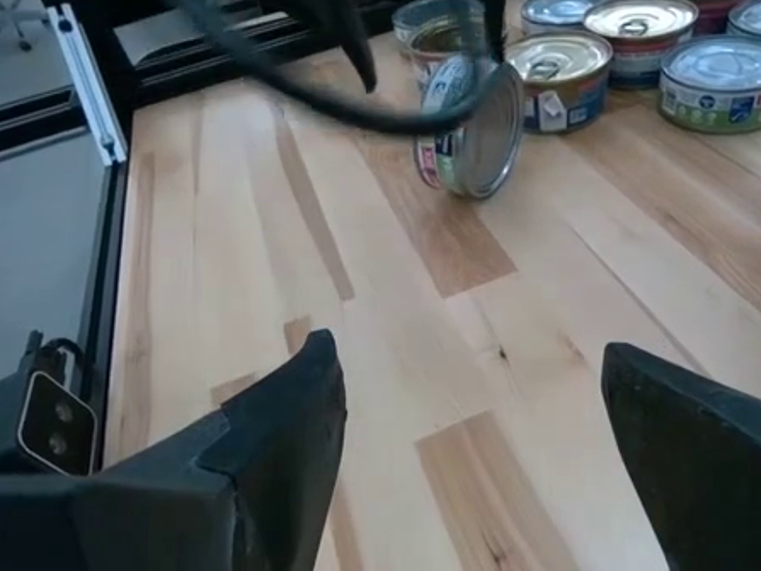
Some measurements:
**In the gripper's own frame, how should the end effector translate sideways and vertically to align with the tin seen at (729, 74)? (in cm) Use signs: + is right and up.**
18.9, 4.7

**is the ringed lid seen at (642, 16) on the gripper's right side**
yep

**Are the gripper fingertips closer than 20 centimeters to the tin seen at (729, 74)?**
nope

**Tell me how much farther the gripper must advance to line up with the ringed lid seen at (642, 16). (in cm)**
37.3

